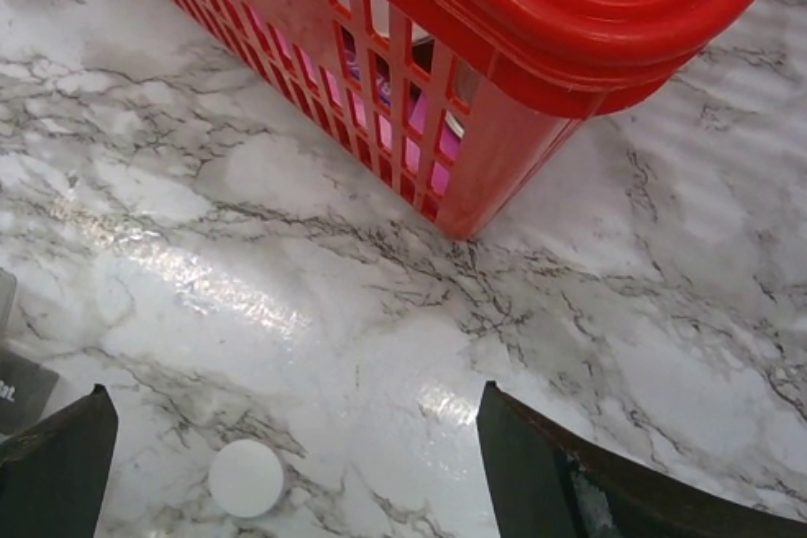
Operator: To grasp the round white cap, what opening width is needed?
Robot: The real width of the round white cap is roughly 38 mm.
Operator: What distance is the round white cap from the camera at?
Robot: The round white cap lies at roughly 325 mm from the camera.
